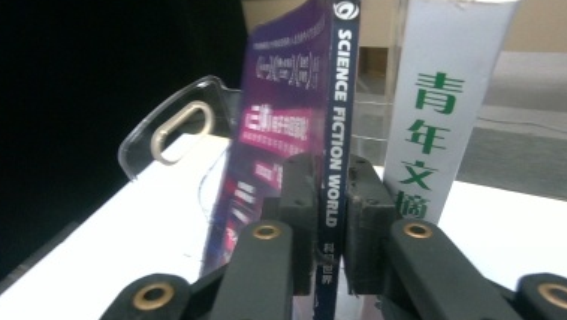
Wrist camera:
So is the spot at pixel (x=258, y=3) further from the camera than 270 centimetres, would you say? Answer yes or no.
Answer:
No.
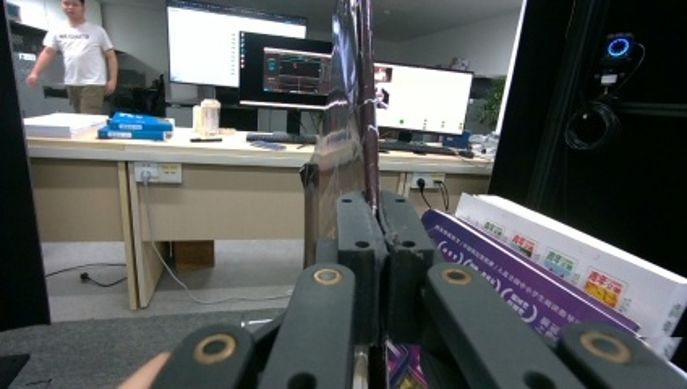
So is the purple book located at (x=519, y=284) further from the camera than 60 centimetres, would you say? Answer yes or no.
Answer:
No.
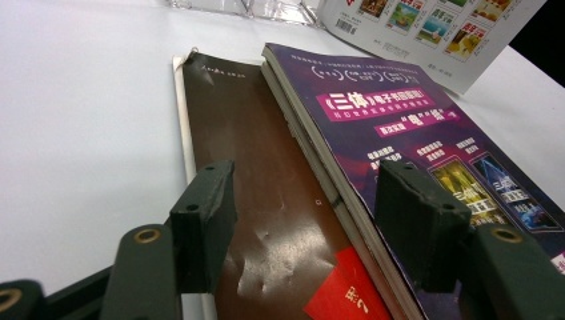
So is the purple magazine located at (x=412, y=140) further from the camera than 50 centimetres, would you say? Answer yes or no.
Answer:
No.
